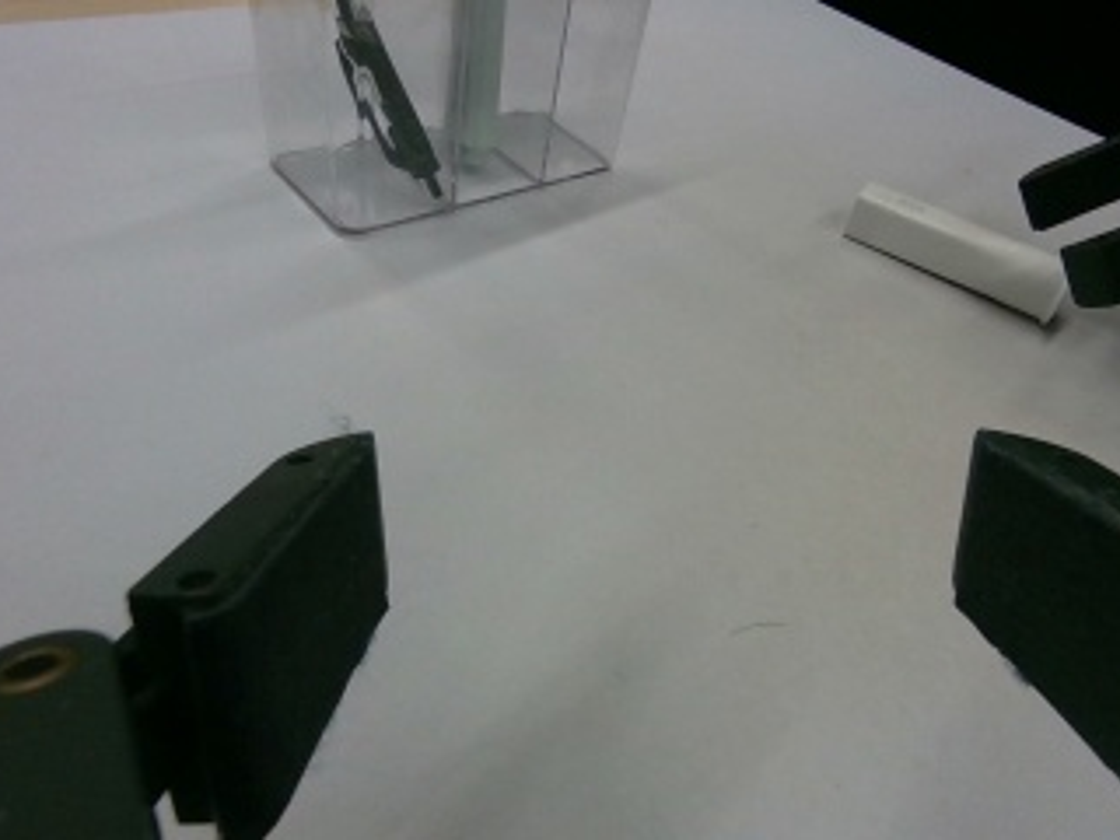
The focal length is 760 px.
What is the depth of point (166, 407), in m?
0.191
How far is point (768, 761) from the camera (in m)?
0.158
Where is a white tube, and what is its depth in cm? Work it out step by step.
Pixel: (908, 229)
Endpoints: (947, 277), (971, 223)
Apparent span = √((971 - 947)² + (277 - 223)²) = 59 px
Physical span ≈ 2.3 cm
Depth = focal length × physical span / apparent span = 760 × 2.3 / 59 = 29.6 cm
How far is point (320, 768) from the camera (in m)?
0.140
